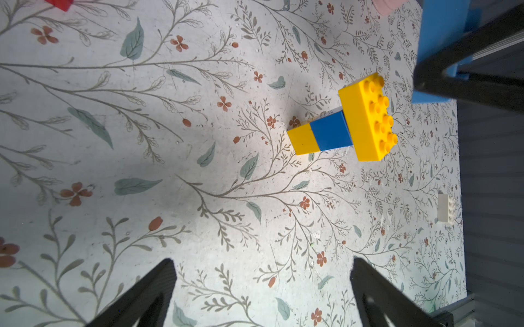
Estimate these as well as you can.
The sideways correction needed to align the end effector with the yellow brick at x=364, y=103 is 7.5 centimetres to the right.
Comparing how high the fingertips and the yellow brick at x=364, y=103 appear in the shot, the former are lower.
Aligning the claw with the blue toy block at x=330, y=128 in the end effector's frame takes 6.4 centimetres to the right and 3.8 centimetres up.
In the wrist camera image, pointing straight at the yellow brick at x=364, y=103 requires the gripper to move up.
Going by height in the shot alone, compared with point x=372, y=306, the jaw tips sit higher.
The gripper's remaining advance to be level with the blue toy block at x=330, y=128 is 10.3 centimetres.
